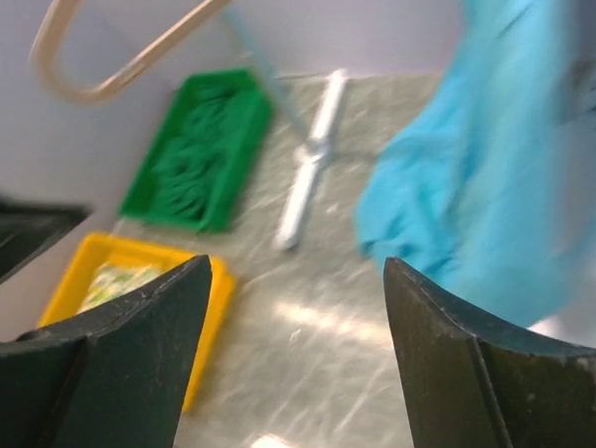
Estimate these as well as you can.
[INFO] viewer distance to the surface at column 92, row 154: 869 mm.
[INFO] direct distance the surface at column 214, row 102–the surface at column 514, row 347: 900 mm.
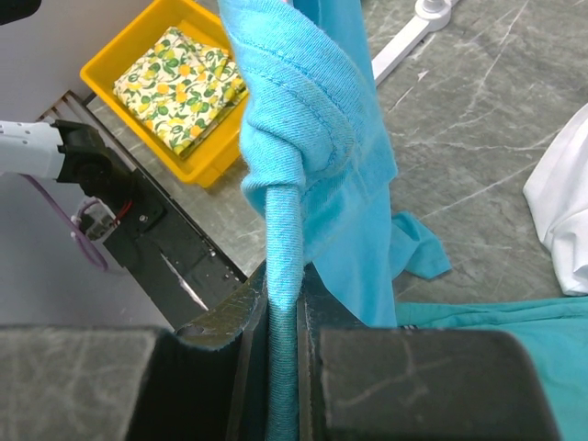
[INFO] viewer distance to the surface at column 466, row 210: 486 mm.
[INFO] direct distance the surface at column 268, row 192–the surface at column 540, row 79: 588 mm.
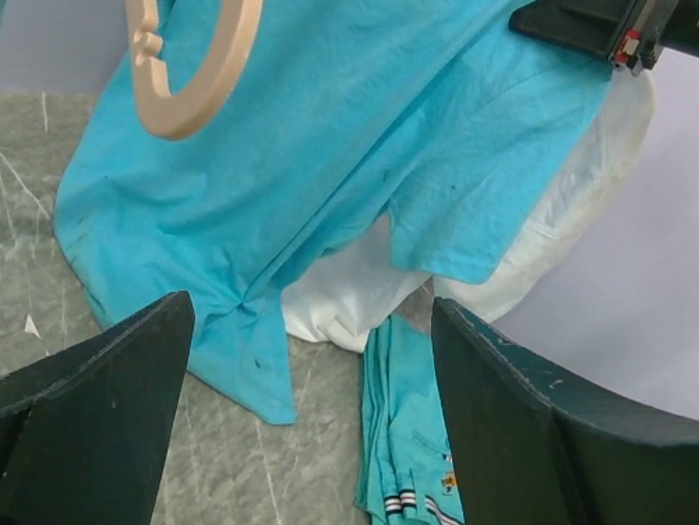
[INFO] viewer distance to the surface at column 688, row 201: 704 mm.
[INFO] direct distance the surface at column 73, row 62–the surface at column 349, row 74: 371 mm.
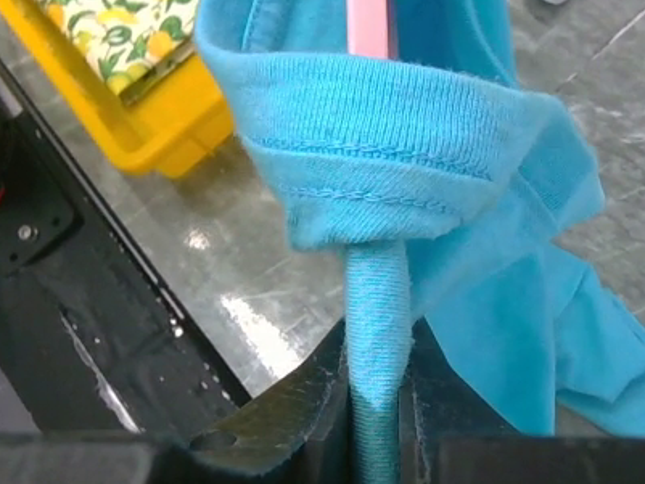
[INFO] viewer distance to the surface at column 280, row 153: 102 mm.
[INFO] direct distance the surface at column 309, row 434–the surface at column 58, row 227: 460 mm.
